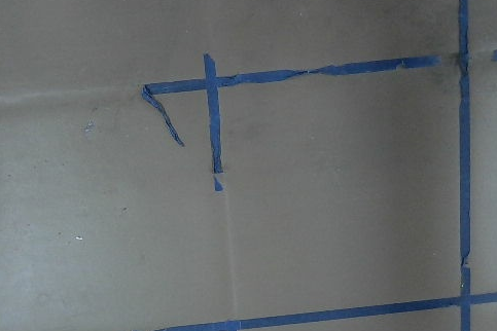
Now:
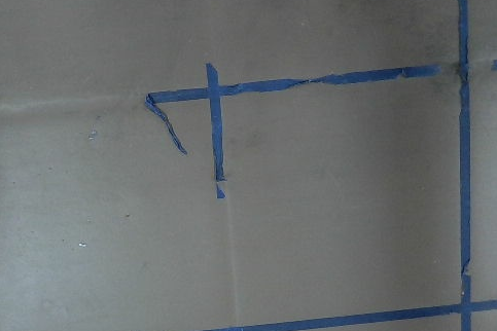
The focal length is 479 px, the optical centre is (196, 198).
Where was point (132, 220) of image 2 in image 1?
[129, 213]
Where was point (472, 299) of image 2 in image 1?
[472, 292]
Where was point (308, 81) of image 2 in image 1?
[306, 72]
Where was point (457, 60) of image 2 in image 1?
[457, 50]
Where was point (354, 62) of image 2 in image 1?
[353, 52]
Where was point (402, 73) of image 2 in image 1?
[402, 64]
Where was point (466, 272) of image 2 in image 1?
[466, 265]
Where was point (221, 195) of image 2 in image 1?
[219, 188]
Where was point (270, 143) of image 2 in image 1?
[268, 135]
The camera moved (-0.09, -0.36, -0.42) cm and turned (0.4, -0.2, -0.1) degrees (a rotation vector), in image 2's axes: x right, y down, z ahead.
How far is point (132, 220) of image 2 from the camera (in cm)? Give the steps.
Match in image 1: (129, 213)
Lens distortion: small
Without the rotation = (129, 213) rotated by (-0.4, 0.2, 0.1) degrees = (131, 216)
Disparity in y = 216 - 220 = -4 px, too small to triangulate
Depth ~ 46.8 cm
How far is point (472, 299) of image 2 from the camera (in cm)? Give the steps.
Match in image 1: (472, 292)
Lens distortion: small
Without the rotation = (472, 292) rotated by (-0.4, 0.2, 0.1) degrees = (474, 296)
Disparity in y = 296 - 299 = -3 px, too small to triangulate
Depth ~ 49.0 cm
